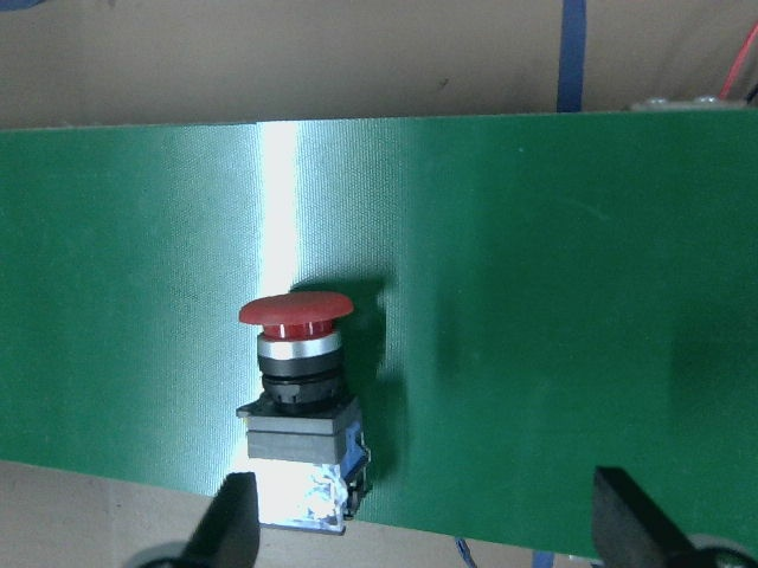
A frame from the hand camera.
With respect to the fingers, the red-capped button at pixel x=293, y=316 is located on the left.
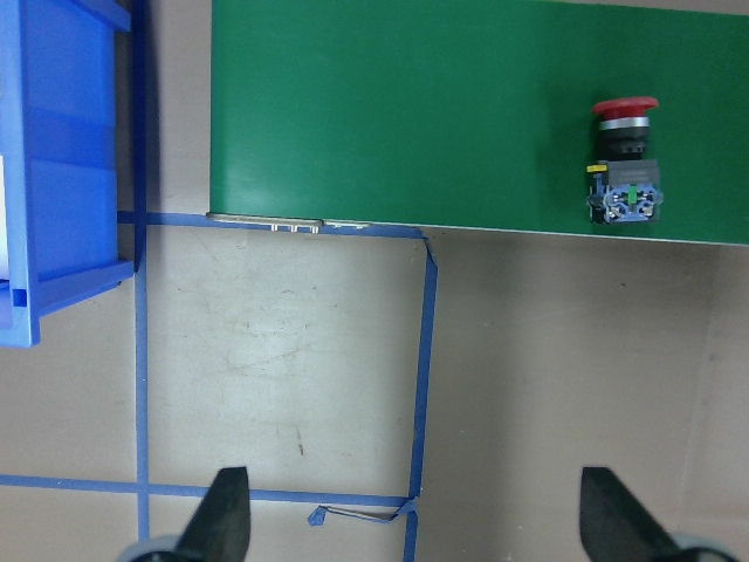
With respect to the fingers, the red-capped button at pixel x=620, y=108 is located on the right.
